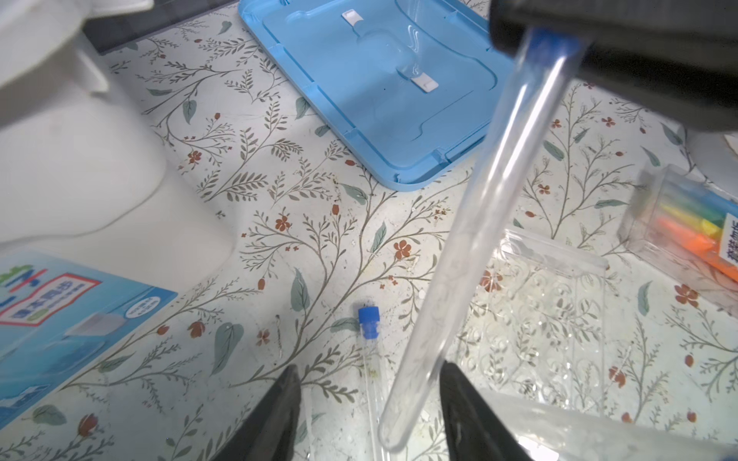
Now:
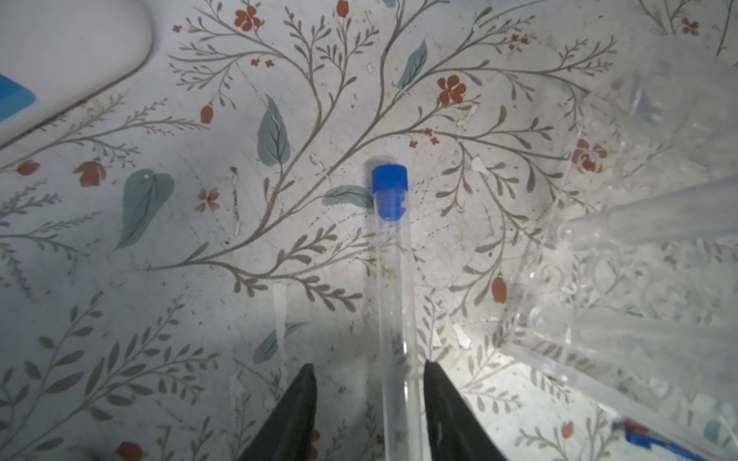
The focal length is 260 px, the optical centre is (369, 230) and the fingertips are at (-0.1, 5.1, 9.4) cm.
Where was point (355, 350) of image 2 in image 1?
[356, 429]
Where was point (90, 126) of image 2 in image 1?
[196, 300]
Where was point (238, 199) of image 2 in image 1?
[280, 335]
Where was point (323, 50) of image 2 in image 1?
[326, 236]
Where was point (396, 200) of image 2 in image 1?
[372, 328]
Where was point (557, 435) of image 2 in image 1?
out of view
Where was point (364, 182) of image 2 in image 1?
[354, 315]
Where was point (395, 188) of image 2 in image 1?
[372, 321]
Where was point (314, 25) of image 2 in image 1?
[320, 222]
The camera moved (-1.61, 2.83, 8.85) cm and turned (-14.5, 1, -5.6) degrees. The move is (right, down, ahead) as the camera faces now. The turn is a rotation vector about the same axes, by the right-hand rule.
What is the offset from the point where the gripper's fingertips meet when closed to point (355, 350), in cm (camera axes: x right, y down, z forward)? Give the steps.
Same point in image 1: (356, 429)
Lens distortion: small
Without the rotation = (356, 429) rotated by (14.5, -1, 5.6) degrees = (340, 338)
Disparity in x = 340 - 355 = -15 px
Pixels from centre = 340 - 369 = -29 px
Depth = (focal length * move right - pixels from centre * move ahead) / disparity = (260 * (-1.61) - (-29) * 8.85) / (-15) = (-418.6 - (-256.65)) / (-15) = -161.95 / (-15) = 10.8 cm
Right of the camera: about -0.6 cm
Down from the camera: about 4.7 cm
Offset = (right, down, depth) - fingertips = (-0.6, 4.7, 10.8) - (-0.1, 5.1, 9.4) = (-0.5, -0.4, 1.4) cm
Between the fingers? maybe
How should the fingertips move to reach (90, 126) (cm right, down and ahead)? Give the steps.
Same point in image 1: (196, 300)
Lens distortion: small
Without the rotation = (196, 300) rotated by (14.5, -1, 5.6) degrees = (191, 216)
Disparity in x = 191 - 90 = 101 px
Pixels from centre = 191 - 369 = -178 px
Depth = (focal length * move right - pixels from centre * move ahead) / disparity = (260 * (-1.61) - (-178) * 8.85) / 101 = (-418.6 - (-1575.3)) / 101 = 1156.7 / 101 = 11.5 cm
Right of the camera: about -12.4 cm
Down from the camera: about -4.3 cm
Offset = (right, down, depth) - fingertips = (-12.4, -4.3, 11.5) - (-0.1, 5.1, 9.4) = (-12.3, -9.4, 2.1) cm
Between the fingers? no
